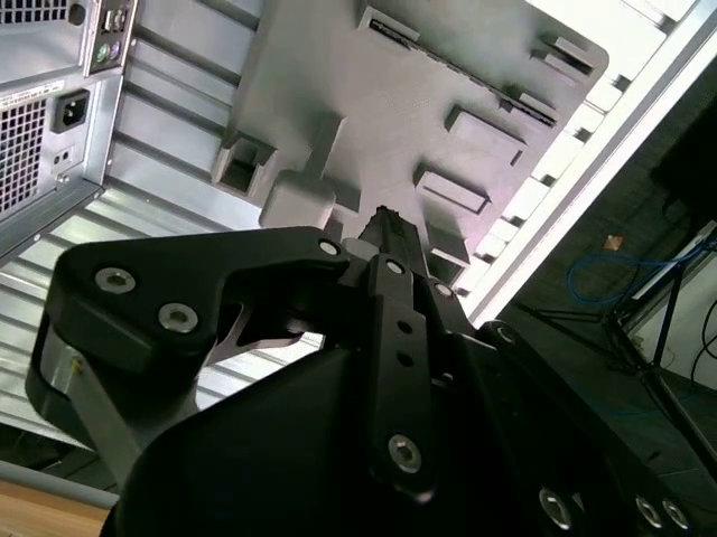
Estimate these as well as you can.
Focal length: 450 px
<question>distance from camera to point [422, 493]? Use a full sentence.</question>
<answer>Point [422, 493] has a depth from the camera of 6.2 cm.</answer>
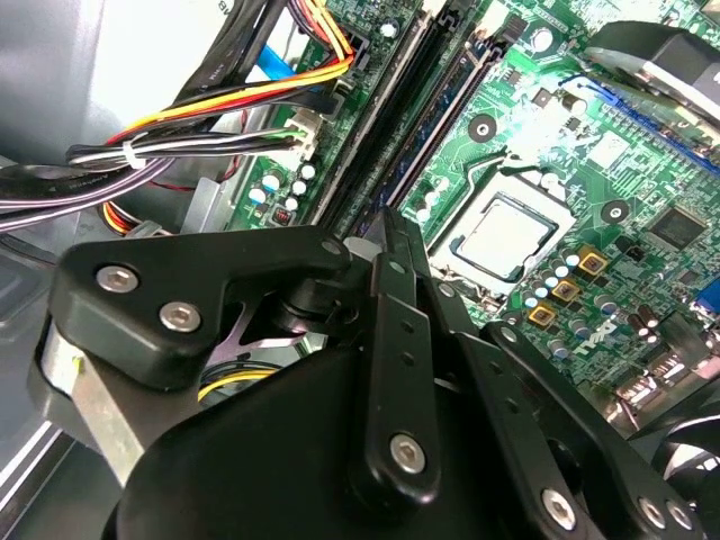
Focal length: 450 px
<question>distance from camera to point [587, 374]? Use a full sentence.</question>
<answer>Point [587, 374] has a depth from the camera of 25.8 cm.</answer>
